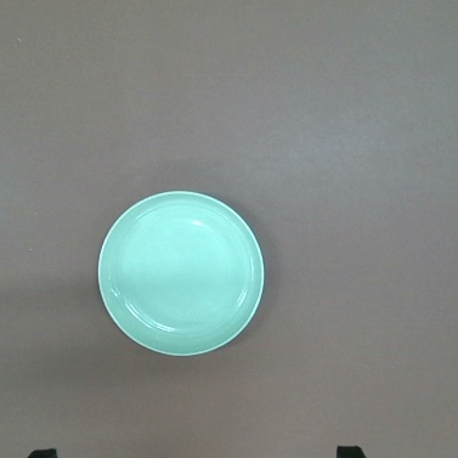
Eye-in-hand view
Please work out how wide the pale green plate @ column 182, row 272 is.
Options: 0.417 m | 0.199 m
0.199 m

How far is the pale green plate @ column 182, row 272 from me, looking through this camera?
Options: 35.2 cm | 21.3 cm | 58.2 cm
58.2 cm

